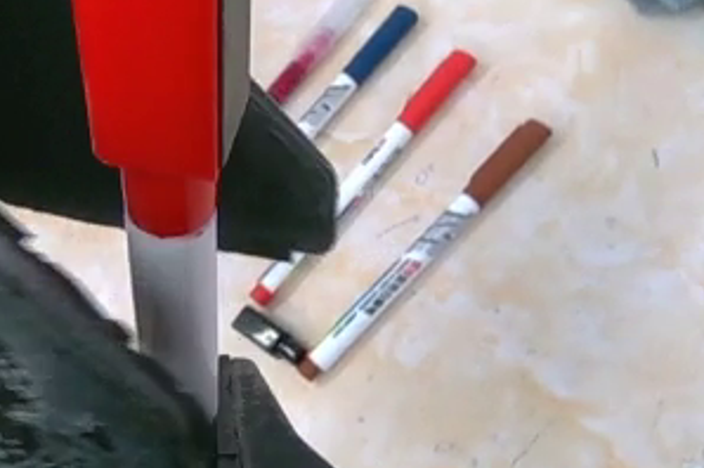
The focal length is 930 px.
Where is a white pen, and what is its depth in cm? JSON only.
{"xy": [530, 135], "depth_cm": 37.3}
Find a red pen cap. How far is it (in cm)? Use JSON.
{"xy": [178, 72], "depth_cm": 7.2}
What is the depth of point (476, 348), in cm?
36.3
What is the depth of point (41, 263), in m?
0.076
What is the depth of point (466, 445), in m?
0.351
